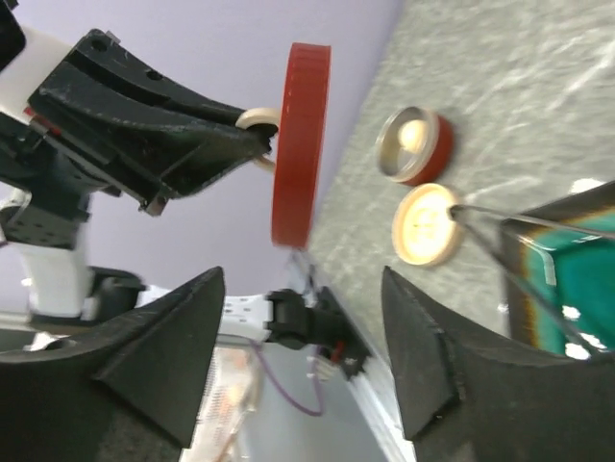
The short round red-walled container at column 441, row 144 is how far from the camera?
20.6 inches.

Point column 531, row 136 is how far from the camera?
17.0 inches.

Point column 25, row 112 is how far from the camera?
8.1 inches.

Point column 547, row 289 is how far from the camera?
14.3 inches.

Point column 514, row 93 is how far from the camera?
18.3 inches.

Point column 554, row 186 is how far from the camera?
15.5 inches.

